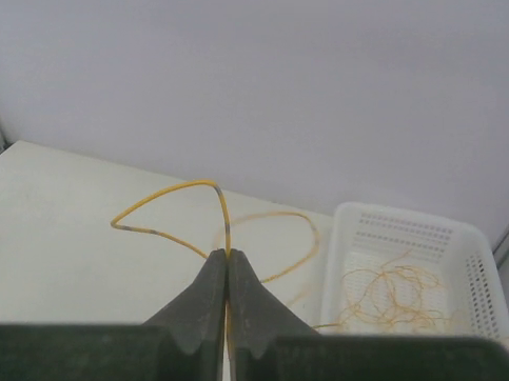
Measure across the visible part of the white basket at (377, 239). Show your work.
True size ≈ 27.2 cm
Edge pixels: (327, 265), (501, 287)
Apparent size = √((501 − 327)² + (287 − 265)²) = 175 px
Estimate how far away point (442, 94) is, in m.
0.650
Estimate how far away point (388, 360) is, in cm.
3.2
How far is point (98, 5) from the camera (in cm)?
75.3
